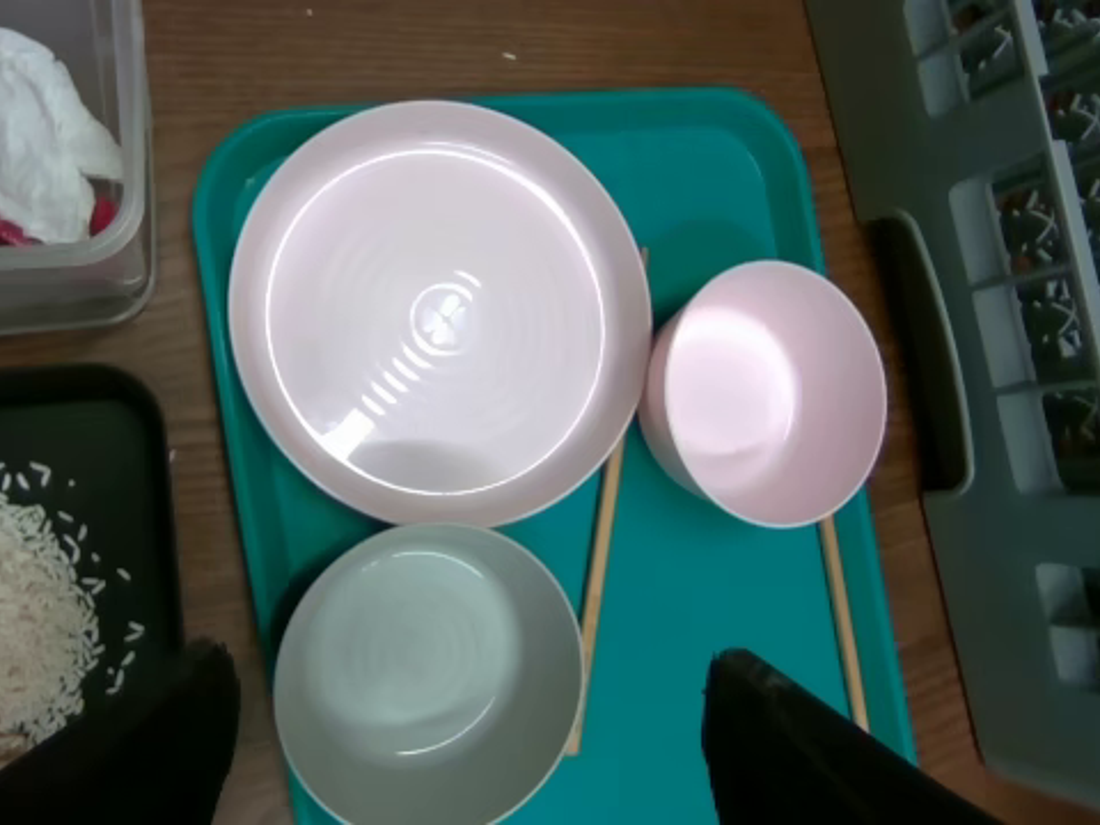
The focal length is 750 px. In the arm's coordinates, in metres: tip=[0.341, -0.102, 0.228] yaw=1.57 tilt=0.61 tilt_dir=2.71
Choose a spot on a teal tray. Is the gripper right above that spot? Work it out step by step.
Teal tray: pixel (688, 150)
Going straight down, the gripper lands at: (315, 539)
Gap right in the image ≈ 0.180 m
Gap up in the image ≈ 0.195 m
Image right, in the arm's axes = (cos(yaw), sin(yaw)) = (cos(1.57), sin(1.57)) = (0.001, 1.000)
Image up, in the arm's axes = (-sin(yaw), cos(yaw)) = (-1.000, 0.001)
Move = gap right × image right + gap up × image up = 0.180 × (0.001, 1.000) + 0.195 × (-1.000, 0.001) = (-0.195, 0.180) m
New position = tip + move = (0.341, -0.102) + (-0.195, 0.180) = (0.146, 0.078) m
Distance to move = √((-0.195)² + 0.180²) = 0.265 m
Lined up (within 0.02 m)? 0.265 ≥ 0.02, so no
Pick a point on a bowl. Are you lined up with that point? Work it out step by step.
Bowl: pixel (764, 381)
Going straight down, the gripper lands at: (315, 539)
Gap right in the image ≈ 0.221 m
Gap up in the image ≈ 0.078 m
Image right, in the arm's axes = (cos(yaw), sin(yaw)) = (cos(1.57), sin(1.57)) = (0.001, 1.000)
Image up, in the arm's axes = (-sin(yaw), cos(yaw)) = (-1.000, 0.001)
Move = gap right × image right + gap up × image up = 0.221 × (0.001, 1.000) + 0.078 × (-1.000, 0.001) = (-0.078, 0.221) m
New position = tip + move = (0.341, -0.102) + (-0.078, 0.221) = (0.263, 0.119) m
Distance to move = √((-0.078)² + 0.221²) = 0.234 m
Lined up (within 0.02 m)? 0.234 ≥ 0.02, so no
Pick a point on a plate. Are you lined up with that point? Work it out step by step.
Plate: pixel (438, 294)
Going straight down, the gripper lands at: (315, 539)
Gap right in the image ≈ 0.051 m
Gap up in the image ≈ 0.109 m
Image right, in the arm's axes = (cos(yaw), sin(yaw)) = (cos(1.57), sin(1.57)) = (0.001, 1.000)
Image up, in the arm's axes = (-sin(yaw), cos(yaw)) = (-1.000, 0.001)
Move = gap right × image right + gap up × image up = 0.051 × (0.001, 1.000) + 0.109 × (-1.000, 0.001) = (-0.109, 0.051) m
New position = tip + move = (0.341, -0.102) + (-0.109, 0.051) = (0.232, -0.051) m
Distance to move = √((-0.109)² + 0.051²) = 0.120 m
Lined up (within 0.02 m)? 0.120 ≥ 0.02, so no
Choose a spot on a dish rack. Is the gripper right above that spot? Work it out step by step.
Dish rack: pixel (1018, 104)
Going straight down, the gripper lands at: (315, 539)
Gap right in the image ≈ 0.290 m
Gap up in the image ≈ 0.194 m
Image right, in the arm's axes = (cos(yaw), sin(yaw)) = (cos(1.57), sin(1.57)) = (0.001, 1.000)
Image up, in the arm's axes = (-sin(yaw), cos(yaw)) = (-1.000, 0.001)
Move = gap right × image right + gap up × image up = 0.290 × (0.001, 1.000) + 0.194 × (-1.000, 0.001) = (-0.194, 0.290) m
New position = tip + move = (0.341, -0.102) + (-0.194, 0.290) = (0.147, 0.188) m
Distance to move = √((-0.194)² + 0.290²) = 0.349 m
Lined up (within 0.02 m)? 0.349 ≥ 0.02, so no
